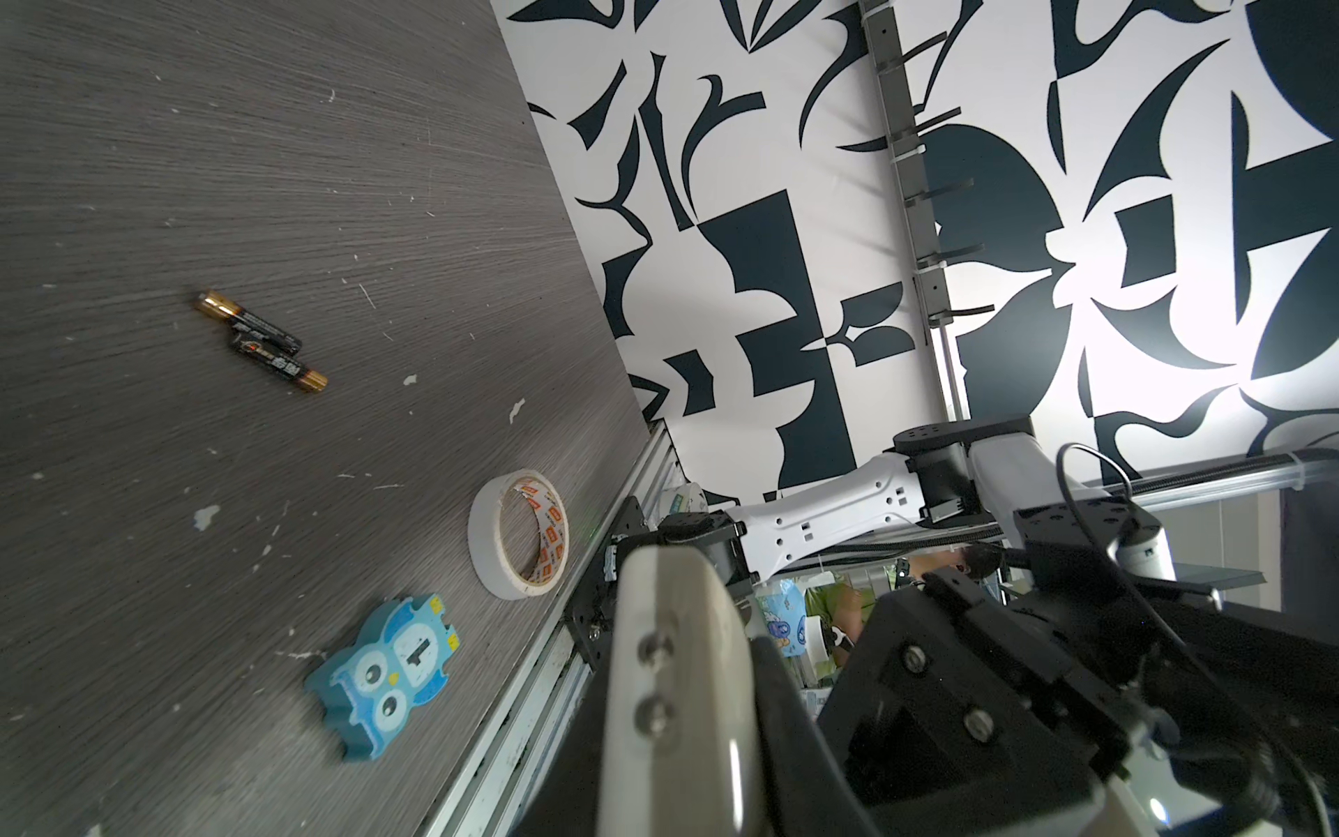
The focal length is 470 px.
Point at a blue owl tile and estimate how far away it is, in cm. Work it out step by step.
Position in the image: (379, 678)
Edge pixels: (356, 642), (419, 705)
Size in the image = sqrt((419 - 356)^2 + (705 - 642)^2) = 89 px
Real size ≈ 4.9 cm
Depth = focal length * real size / size in the image = 470 * 4.9 / 89 = 25.9 cm
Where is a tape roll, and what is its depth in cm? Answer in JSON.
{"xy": [509, 585], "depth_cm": 33.8}
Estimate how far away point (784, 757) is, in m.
0.06
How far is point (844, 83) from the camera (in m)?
0.60
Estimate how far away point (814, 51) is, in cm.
59.1
